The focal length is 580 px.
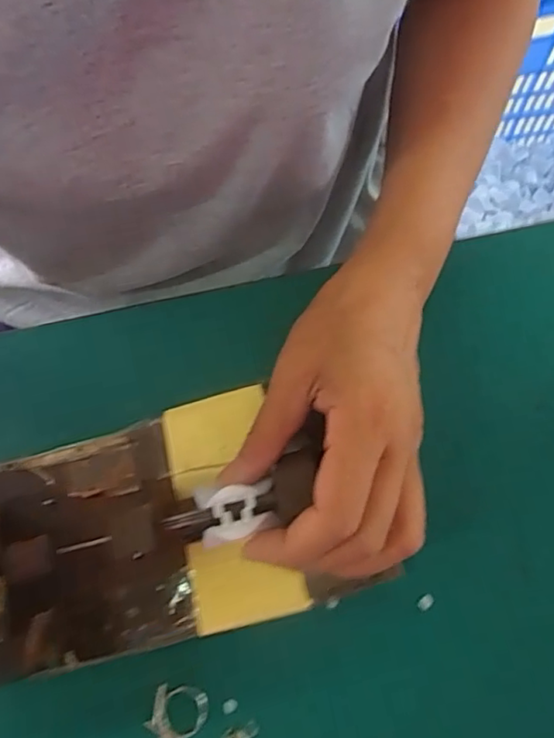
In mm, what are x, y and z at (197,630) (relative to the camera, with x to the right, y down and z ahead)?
(-35, 120, 284)

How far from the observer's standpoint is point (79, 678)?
0.955 ft

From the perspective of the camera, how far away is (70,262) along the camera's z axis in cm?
32.4

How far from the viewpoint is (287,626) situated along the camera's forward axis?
11.38 inches

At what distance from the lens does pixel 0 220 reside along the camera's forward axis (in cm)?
25.3

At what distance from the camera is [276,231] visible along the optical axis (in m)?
0.34

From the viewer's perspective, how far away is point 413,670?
0.28 metres

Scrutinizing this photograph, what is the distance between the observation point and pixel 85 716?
0.945ft

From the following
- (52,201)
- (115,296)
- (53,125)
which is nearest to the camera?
(53,125)

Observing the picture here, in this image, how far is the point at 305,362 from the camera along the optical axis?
0.26 meters

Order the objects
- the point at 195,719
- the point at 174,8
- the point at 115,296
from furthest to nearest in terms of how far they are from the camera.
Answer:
the point at 115,296 > the point at 195,719 > the point at 174,8

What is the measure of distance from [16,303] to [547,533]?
14.79 inches

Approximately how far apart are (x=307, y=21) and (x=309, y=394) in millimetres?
147

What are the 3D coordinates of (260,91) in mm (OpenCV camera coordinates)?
(-5, -107, 215)

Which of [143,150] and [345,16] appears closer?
[345,16]

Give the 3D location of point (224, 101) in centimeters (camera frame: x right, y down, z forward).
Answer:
(-1.9, -10.4, 22.0)

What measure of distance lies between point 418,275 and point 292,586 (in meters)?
0.16

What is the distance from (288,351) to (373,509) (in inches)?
3.14

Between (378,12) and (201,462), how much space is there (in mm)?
215

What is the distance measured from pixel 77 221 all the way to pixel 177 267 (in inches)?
3.78

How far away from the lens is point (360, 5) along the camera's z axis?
0.20 m

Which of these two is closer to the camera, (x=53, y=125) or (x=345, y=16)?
(x=345, y=16)
